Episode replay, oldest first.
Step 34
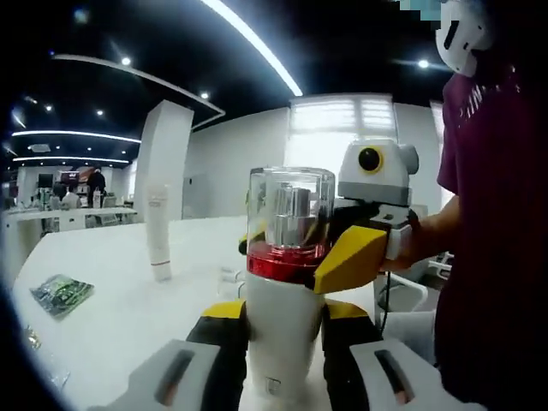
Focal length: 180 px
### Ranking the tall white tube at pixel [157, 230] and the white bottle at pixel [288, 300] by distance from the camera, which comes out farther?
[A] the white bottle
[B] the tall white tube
B

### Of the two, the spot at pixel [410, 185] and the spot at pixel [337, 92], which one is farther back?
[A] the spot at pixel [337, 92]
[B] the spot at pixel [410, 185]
A

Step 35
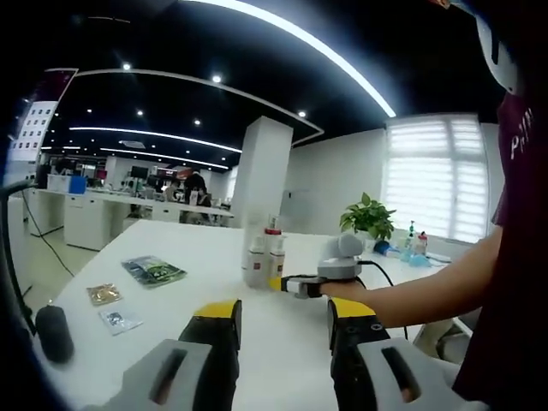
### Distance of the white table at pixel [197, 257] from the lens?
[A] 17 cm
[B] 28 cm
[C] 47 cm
C

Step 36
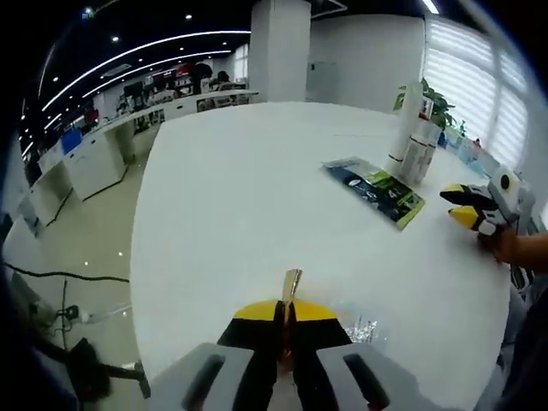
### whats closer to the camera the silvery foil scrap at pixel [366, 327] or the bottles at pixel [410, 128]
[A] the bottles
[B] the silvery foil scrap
B

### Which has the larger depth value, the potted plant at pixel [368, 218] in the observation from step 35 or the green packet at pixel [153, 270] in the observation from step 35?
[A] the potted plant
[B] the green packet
A

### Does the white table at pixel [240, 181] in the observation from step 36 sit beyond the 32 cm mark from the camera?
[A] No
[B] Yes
A

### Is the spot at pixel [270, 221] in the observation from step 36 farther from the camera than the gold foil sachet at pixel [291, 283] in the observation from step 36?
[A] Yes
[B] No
A

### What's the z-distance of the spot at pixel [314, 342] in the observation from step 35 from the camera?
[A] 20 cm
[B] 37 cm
A

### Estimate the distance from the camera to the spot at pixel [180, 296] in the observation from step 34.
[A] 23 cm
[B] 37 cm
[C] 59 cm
A

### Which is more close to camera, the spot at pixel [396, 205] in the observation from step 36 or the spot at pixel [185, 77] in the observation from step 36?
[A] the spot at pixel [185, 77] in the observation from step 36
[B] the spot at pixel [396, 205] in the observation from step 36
B

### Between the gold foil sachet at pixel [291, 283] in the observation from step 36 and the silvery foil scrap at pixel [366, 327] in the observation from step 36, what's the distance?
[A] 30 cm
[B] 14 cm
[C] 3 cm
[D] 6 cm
D

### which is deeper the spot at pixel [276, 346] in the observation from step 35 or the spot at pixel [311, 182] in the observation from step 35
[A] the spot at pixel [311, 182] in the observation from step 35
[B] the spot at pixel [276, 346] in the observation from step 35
A

